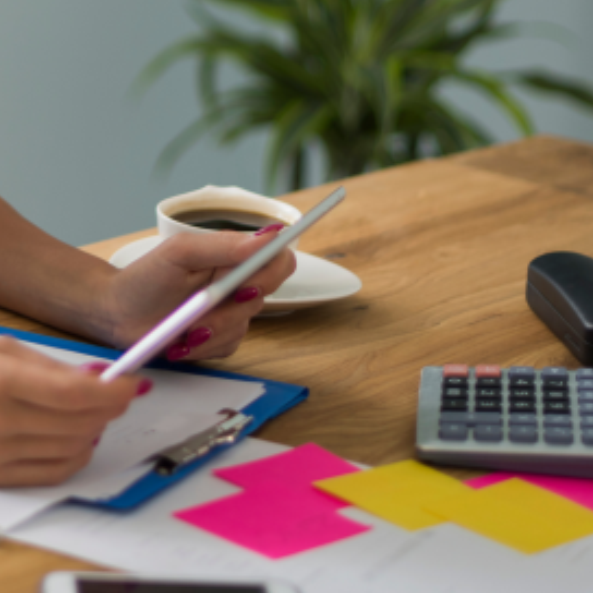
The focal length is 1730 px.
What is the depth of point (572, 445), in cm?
93.5
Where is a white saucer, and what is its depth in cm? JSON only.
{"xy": [291, 291], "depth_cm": 118.7}
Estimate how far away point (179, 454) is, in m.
0.940
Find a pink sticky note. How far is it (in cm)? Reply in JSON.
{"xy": [273, 522], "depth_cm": 88.7}
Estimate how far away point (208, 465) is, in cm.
94.6
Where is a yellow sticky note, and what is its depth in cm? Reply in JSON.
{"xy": [522, 515], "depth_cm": 89.6}
